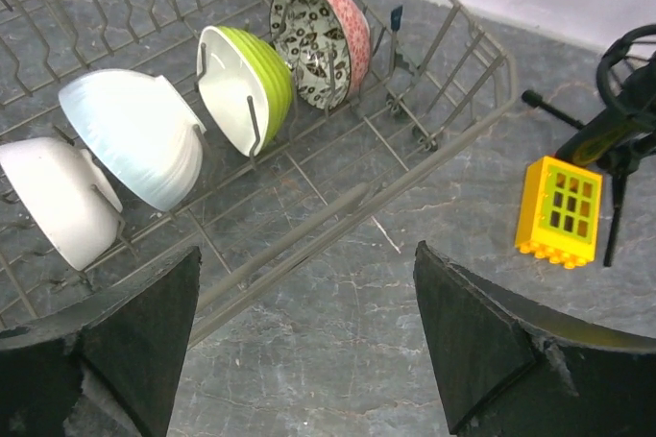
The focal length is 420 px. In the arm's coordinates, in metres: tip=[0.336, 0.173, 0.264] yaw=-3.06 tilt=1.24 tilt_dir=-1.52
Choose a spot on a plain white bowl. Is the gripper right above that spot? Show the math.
Plain white bowl: at (51, 170)
Going straight down, the gripper lands at: (287, 320)
Gap right in the picture ≈ -0.168 m
Gap up in the picture ≈ 0.086 m
Picture right, in the arm's axes = (cos(yaw), sin(yaw)) = (cos(-3.06), sin(-3.06)) = (-0.997, -0.082)
Picture up, in the arm's axes = (-sin(yaw), cos(yaw)) = (0.082, -0.997)
Move = gap right × picture right + gap up × picture up = -0.168 × (-0.997, -0.082) + 0.086 × (0.082, -0.997) = (0.175, -0.072) m
New position = tip + move = (0.336, 0.173) + (0.175, -0.072) = (0.511, 0.101) m
Distance to move = √(0.175² + (-0.072)²) = 0.189 m
Lined up (within 0.02 m)? 0.189 ≥ 0.02, so no
